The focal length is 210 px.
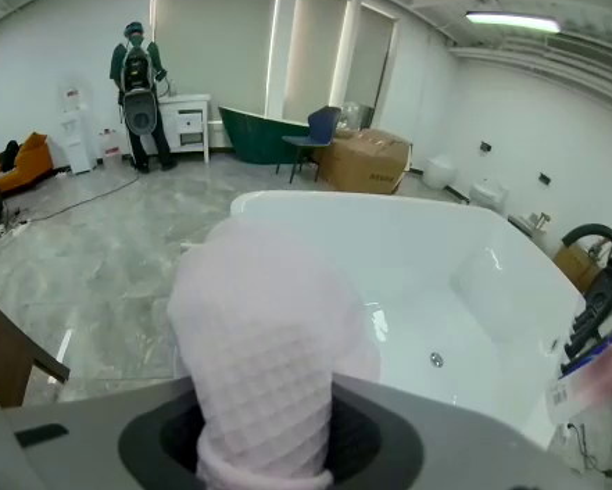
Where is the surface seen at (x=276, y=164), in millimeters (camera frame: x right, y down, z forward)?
(-382, -1124, 2823)

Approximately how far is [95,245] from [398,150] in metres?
3.03

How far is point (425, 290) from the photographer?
3.579 ft

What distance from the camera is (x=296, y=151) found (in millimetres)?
2823

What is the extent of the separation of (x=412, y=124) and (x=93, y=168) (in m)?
5.56

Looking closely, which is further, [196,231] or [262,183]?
[262,183]

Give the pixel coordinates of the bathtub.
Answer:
[478,274]

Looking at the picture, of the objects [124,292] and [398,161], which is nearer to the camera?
[124,292]

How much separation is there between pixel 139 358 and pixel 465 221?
1.67 metres

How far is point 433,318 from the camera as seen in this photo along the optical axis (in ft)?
3.12

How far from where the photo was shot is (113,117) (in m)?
1.95

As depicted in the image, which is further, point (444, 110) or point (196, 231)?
point (444, 110)

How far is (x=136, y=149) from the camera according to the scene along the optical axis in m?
1.86

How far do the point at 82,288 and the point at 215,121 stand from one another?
9.705ft

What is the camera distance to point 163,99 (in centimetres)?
189.3

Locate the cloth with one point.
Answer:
(261,329)

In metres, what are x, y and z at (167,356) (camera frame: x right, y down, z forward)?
(-0.570, 0.459, 0.677)

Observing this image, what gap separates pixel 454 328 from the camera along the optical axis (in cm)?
92.5

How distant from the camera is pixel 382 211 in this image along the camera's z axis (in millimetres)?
733
